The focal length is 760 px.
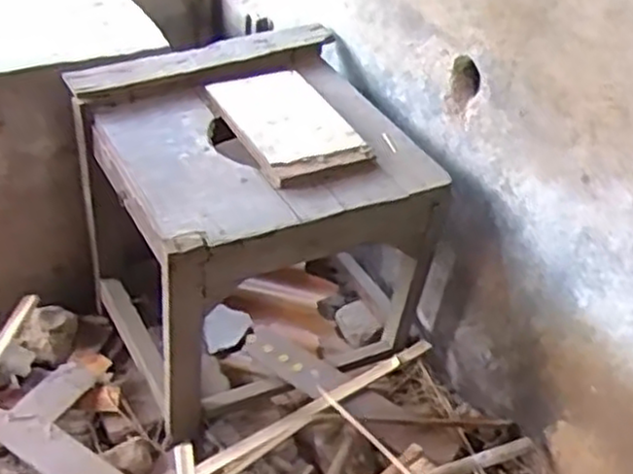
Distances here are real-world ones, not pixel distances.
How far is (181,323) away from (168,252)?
0.123 m

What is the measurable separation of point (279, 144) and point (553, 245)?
1.318 ft

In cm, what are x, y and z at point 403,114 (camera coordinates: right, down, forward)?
(13.7, -19.5, 119.8)

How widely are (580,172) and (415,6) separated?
38.0 cm

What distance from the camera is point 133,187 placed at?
3.416 feet

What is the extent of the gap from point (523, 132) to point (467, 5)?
0.636 feet

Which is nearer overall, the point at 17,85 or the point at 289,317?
the point at 17,85

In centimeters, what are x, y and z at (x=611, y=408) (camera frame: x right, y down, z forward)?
(40.2, 23.4, 102.1)

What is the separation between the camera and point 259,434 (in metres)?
1.133

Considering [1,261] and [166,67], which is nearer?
[166,67]

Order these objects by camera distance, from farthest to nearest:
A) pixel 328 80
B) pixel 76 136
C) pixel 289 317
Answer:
pixel 289 317, pixel 328 80, pixel 76 136

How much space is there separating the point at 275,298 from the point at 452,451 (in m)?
0.441

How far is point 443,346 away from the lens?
130.5cm

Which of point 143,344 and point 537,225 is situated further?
point 143,344

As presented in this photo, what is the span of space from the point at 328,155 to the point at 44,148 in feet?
1.362

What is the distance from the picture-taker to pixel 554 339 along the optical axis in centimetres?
106.3

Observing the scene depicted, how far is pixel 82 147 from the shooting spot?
1169 millimetres

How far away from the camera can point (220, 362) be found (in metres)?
1.302

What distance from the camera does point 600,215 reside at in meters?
0.932

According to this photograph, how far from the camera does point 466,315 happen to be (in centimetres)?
124.8

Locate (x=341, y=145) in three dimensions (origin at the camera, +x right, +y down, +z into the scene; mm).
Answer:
(36, -132, 1089)

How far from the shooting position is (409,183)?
1032mm

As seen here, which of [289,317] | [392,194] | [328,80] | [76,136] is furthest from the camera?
[289,317]
